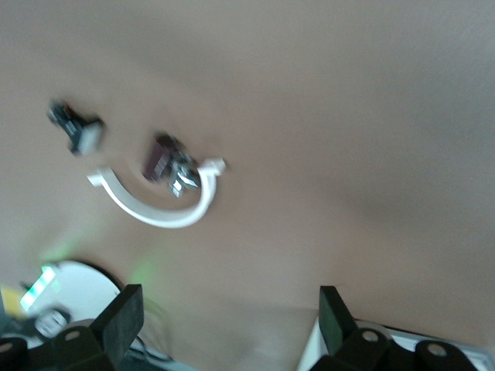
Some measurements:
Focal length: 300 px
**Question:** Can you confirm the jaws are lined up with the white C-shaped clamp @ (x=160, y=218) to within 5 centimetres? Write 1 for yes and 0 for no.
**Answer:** 0

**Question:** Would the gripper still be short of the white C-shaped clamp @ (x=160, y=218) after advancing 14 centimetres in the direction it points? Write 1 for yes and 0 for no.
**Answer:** 1

